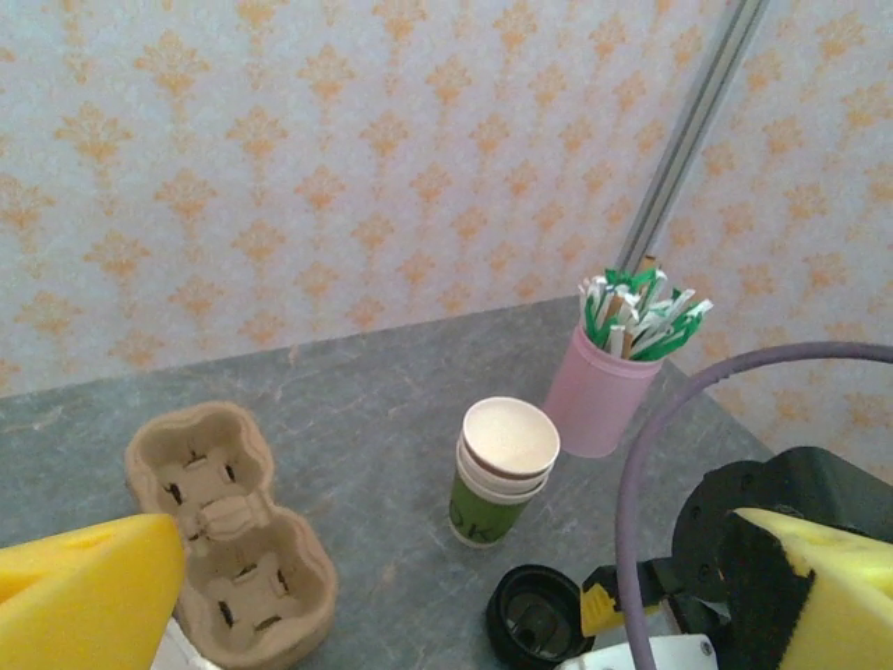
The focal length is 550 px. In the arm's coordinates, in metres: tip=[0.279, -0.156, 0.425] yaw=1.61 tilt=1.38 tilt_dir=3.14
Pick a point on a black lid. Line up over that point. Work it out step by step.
Black lid: pixel (535, 634)
Where the gripper would land: below the image
Offset right in the image ≈ 0.156 m
Offset up in the image ≈ 0.166 m
Image right, in the arm's axes = (cos(yaw), sin(yaw)) = (cos(1.61), sin(1.61)) = (-0.039, 0.999)
Image up, in the arm's axes = (-sin(yaw), cos(yaw)) = (-0.999, -0.039)
Move = offset right × image right + offset up × image up = 0.156 × (-0.039, 0.999) + 0.166 × (-0.999, -0.039) = (-0.172, 0.149) m
Goal = tip + move = (0.279, -0.156) + (-0.172, 0.149) = (0.107, -0.007) m
Distance to move = √((-0.172)² + 0.149²) = 0.228 m
Lined up to begin with (within 0.02 m)? 0.228 ≥ 0.02, so no
